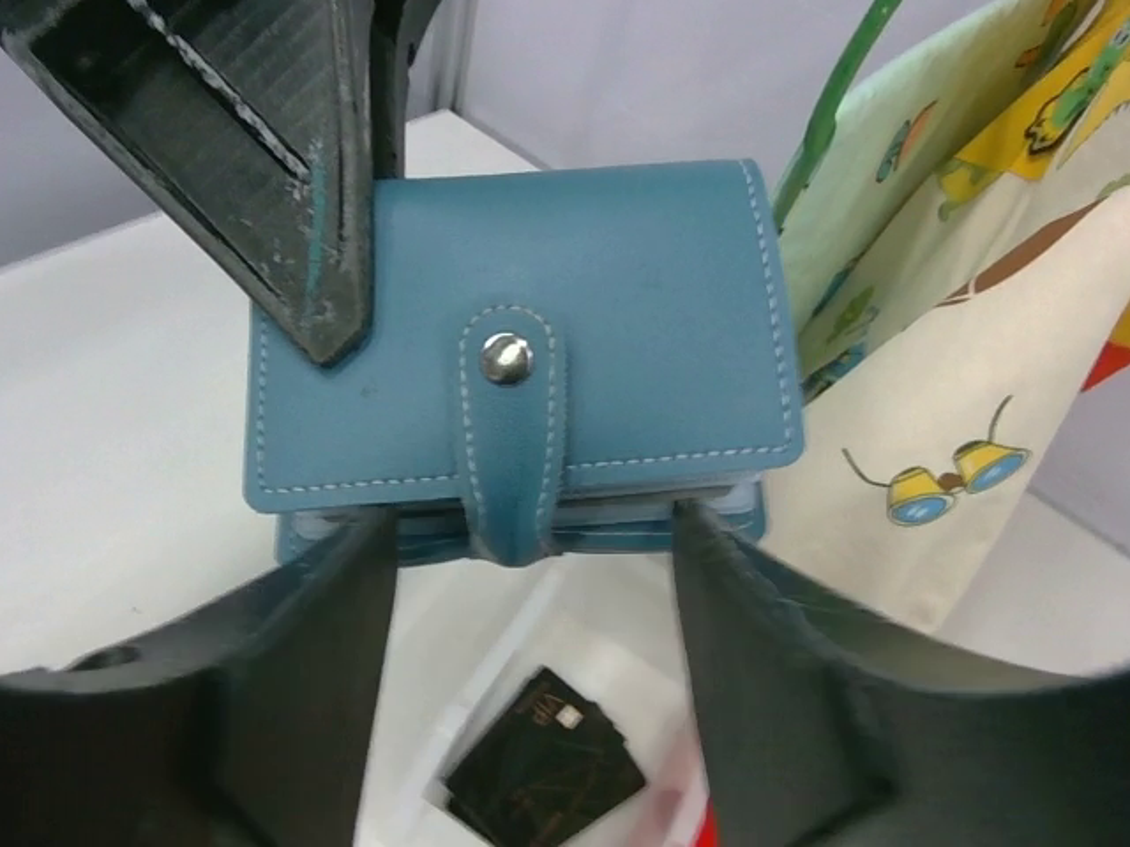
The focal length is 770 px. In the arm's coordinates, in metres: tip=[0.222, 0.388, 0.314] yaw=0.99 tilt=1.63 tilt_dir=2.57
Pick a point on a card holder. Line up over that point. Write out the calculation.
Card holder: at (572, 371)
Going straight down, the gripper lands at: (531, 511)
Offset right in the picture ≈ 0.003 m
Offset up in the picture ≈ 0.015 m
Picture right, in the arm's axes = (cos(yaw), sin(yaw)) = (cos(0.99), sin(0.99)) = (0.549, 0.836)
Picture up, in the arm's axes = (-sin(yaw), cos(yaw)) = (-0.836, 0.549)
Move = offset right × picture right + offset up × picture up = 0.003 × (0.549, 0.836) + 0.015 × (-0.836, 0.549) = (-0.011, 0.011) m
Goal = tip + move = (0.222, 0.388) + (-0.011, 0.011) = (0.211, 0.399) m
Distance to move = √((-0.011)² + 0.011²) = 0.016 m
Already lined up (within 0.02 m)? 0.016 < 0.02, so yes
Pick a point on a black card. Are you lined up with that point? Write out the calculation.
Black card: at (546, 775)
Going straight down, the gripper lands at: (531, 511)
Offset right in the picture ≈ 0.062 m
Offset up in the picture ≈ 0.049 m, ignoring height (the point only appears below the landing spot because of the viewpoint)
Picture right, in the arm's axes = (cos(yaw), sin(yaw)) = (cos(0.99), sin(0.99)) = (0.549, 0.836)
Picture up, in the arm's axes = (-sin(yaw), cos(yaw)) = (-0.836, 0.549)
Move = offset right × picture right + offset up × picture up = 0.062 × (0.549, 0.836) + 0.049 × (-0.836, 0.549) = (-0.007, 0.079) m
Goal = tip + move = (0.222, 0.388) + (-0.007, 0.079) = (0.215, 0.467) m
Distance to move = √((-0.007)² + 0.079²) = 0.079 m
Lined up (within 0.02 m)? 0.079 ≥ 0.02, so no
